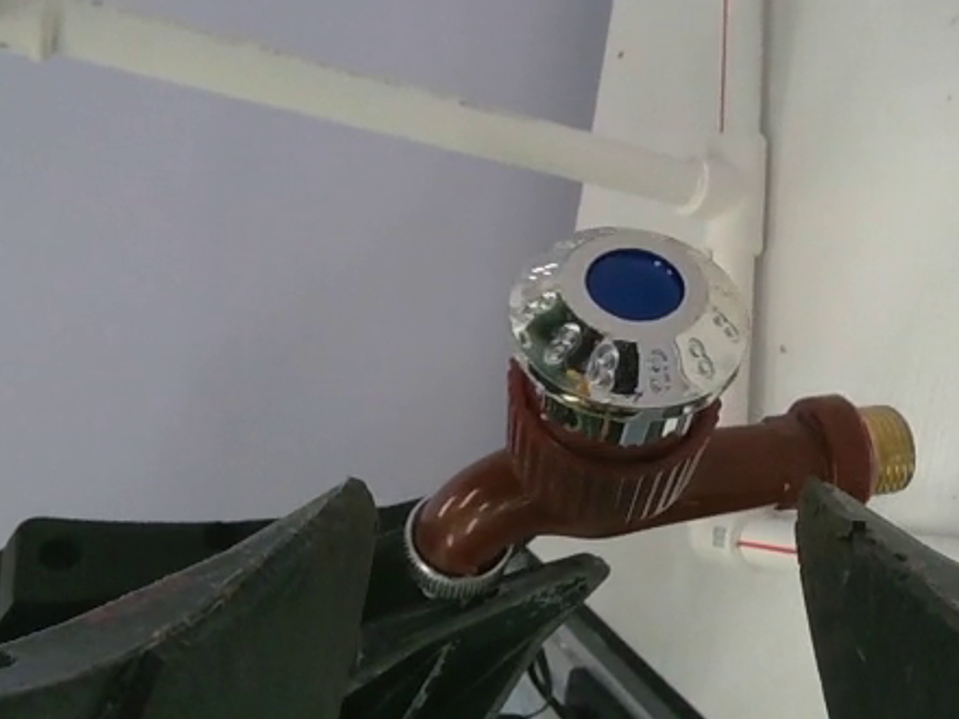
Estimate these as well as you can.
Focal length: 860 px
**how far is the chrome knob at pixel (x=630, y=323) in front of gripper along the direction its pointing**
Looks like 1.1 cm.

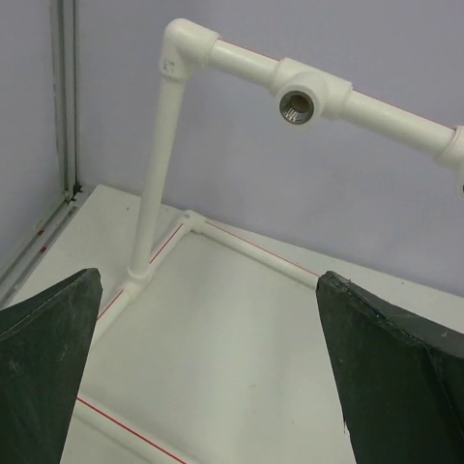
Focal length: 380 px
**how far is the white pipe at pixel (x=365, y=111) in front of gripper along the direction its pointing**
Looks like 19.1 cm.

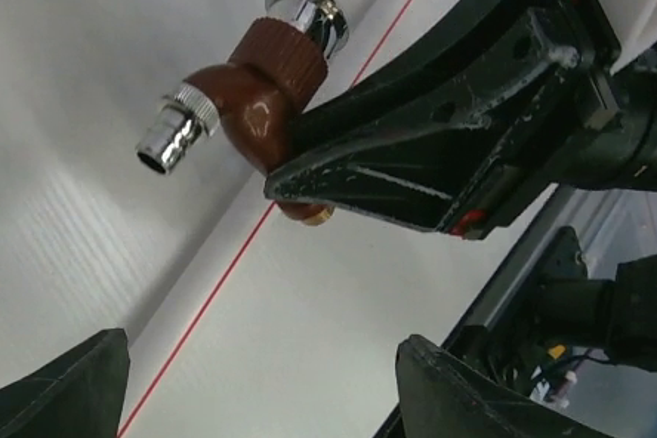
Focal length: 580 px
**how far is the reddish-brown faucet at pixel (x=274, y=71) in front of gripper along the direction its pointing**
Looks like 12.1 cm.

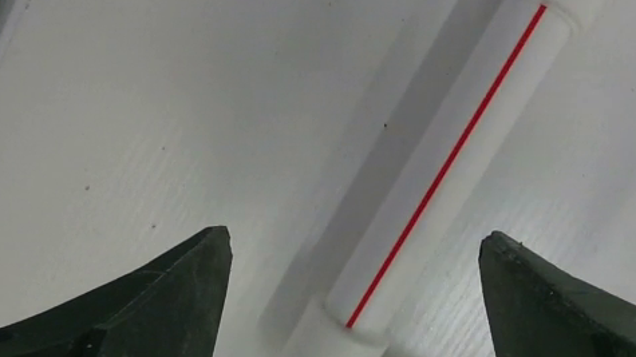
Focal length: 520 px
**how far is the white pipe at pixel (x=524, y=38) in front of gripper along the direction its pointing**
Looks like 6.5 cm.

